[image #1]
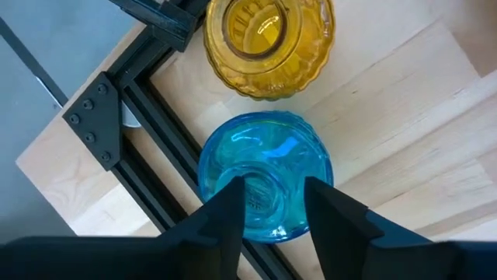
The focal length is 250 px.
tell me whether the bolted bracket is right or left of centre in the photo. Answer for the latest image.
Left.
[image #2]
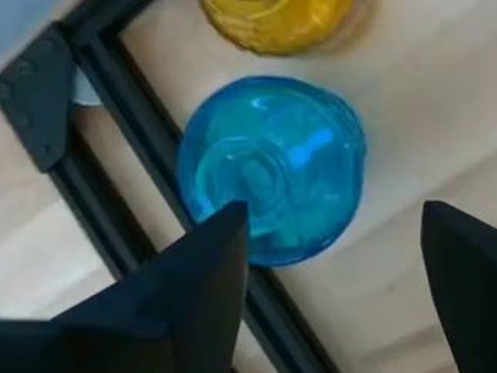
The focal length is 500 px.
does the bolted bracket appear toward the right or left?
Left.
